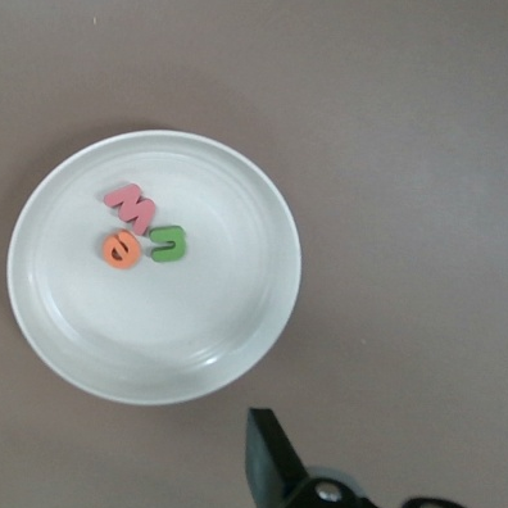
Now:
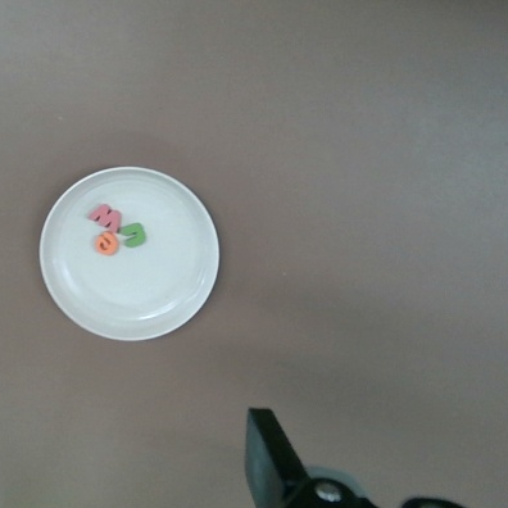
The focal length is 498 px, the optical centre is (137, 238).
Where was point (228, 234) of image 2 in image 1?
[309, 264]
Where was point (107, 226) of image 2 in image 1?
[129, 222]
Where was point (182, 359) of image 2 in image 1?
[196, 431]
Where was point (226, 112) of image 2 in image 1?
[358, 75]
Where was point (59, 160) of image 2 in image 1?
[69, 97]
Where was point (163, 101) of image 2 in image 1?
[265, 35]
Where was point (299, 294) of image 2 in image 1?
[381, 363]
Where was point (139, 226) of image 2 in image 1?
[179, 232]
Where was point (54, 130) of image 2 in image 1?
[71, 41]
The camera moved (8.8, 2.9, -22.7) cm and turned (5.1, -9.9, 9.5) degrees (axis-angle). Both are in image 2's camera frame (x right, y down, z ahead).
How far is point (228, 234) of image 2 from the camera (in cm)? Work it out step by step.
Match in image 1: (309, 264)
Lens distortion: small
Without the rotation = (309, 264) rotated by (-5.1, 9.9, -9.5) degrees = (420, 274)
Parallax in x = 420 - 228 = 192 px
Pixels from centre = 420 - 137 = 283 px
Depth = (focal length · move right - pixels from centre · move ahead) / parallax = (498 · 8.8 - 283 · (-22.7)) / 192 = (4382.4 - (-6424.1)) / 192 = 10806.5 / 192 = 56.3 cm
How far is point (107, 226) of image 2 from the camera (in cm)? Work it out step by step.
Match in image 1: (129, 222)
Lens distortion: small
Without the rotation = (129, 222) rotated by (-5.1, 9.9, -9.5) degrees = (217, 261)
Parallax in x = 217 - 107 = 110 px
Pixels from centre = 217 - 137 = 80 px
Depth = (focal length · move right - pixels from centre · move ahead) / parallax = (498 · 8.8 - 80 · (-22.7)) / 110 = (4382.4 - (-1816)) / 110 = 6198.4 / 110 = 56.3 cm
